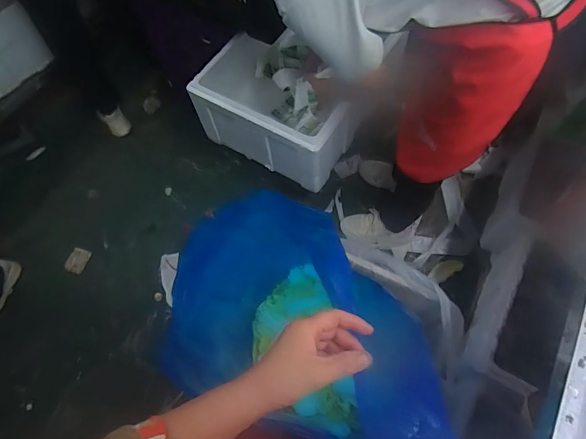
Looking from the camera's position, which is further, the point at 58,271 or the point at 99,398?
the point at 58,271

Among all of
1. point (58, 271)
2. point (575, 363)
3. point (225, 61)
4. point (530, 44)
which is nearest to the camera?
point (575, 363)

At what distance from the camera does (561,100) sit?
121.2 centimetres

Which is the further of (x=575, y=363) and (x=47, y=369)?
(x=47, y=369)

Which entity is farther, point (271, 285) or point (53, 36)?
point (53, 36)

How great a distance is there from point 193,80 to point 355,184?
0.694 m

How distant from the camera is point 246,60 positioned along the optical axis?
1223 millimetres

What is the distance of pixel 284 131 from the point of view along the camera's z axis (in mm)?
1032

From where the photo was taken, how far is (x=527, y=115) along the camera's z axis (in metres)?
1.305

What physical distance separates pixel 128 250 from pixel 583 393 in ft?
4.383

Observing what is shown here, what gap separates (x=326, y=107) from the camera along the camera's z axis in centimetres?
112.1

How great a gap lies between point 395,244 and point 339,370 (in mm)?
1065

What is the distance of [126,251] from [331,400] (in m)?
0.966

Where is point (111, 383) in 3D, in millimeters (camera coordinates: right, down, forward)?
(-589, 532, 1274)

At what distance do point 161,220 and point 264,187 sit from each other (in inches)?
15.95

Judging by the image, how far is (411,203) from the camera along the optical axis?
119.1 centimetres

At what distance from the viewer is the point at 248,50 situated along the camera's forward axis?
3.958ft

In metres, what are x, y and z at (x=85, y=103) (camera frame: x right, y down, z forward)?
(-0.871, -0.485, 1.643)

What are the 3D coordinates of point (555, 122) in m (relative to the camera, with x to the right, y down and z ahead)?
(0.836, -0.311, 1.250)

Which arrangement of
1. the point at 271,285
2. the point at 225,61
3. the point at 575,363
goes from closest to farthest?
1. the point at 575,363
2. the point at 271,285
3. the point at 225,61

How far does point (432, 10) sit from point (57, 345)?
1377 millimetres

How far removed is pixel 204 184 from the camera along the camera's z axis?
4.985ft

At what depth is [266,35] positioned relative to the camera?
1054 millimetres
